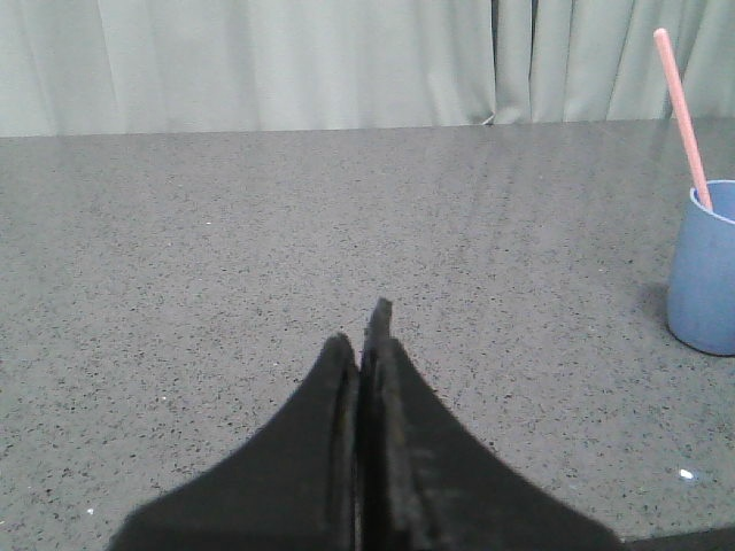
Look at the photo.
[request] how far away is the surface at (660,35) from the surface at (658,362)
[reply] around 218 millimetres
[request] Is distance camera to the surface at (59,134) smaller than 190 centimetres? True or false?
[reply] true
